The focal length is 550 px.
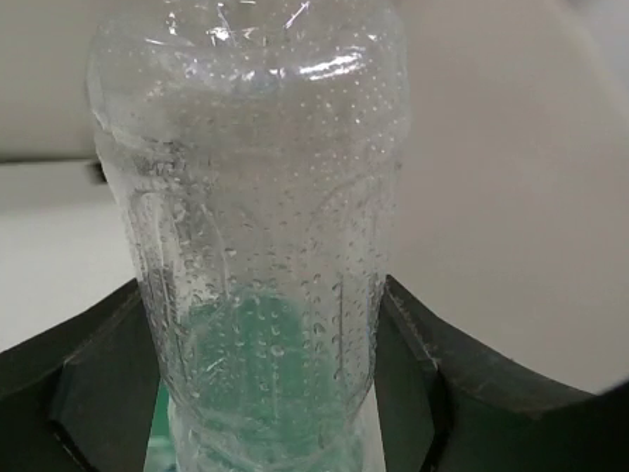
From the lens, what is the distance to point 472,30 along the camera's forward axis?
2.076 feet

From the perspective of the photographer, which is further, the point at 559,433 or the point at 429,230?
the point at 429,230

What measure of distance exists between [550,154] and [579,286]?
0.147 metres

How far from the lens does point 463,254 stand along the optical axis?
0.677 metres

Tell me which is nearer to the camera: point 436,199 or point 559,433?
point 559,433

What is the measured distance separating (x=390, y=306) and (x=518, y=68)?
575 mm

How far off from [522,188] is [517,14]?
19.0cm

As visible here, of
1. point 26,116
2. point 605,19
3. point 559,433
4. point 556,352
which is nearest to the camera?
point 559,433

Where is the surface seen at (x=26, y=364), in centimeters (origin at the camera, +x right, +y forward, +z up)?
(-4.4, 8.2, -2.0)

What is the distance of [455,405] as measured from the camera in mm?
72

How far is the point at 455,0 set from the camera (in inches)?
25.08

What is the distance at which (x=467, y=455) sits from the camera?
67 millimetres

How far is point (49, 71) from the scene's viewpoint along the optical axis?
0.513 m

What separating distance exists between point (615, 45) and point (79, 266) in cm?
76.2

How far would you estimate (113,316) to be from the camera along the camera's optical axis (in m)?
0.106

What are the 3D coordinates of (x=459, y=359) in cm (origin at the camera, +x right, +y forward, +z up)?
(2.2, 8.7, -1.9)

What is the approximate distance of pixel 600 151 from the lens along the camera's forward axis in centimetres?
58.1
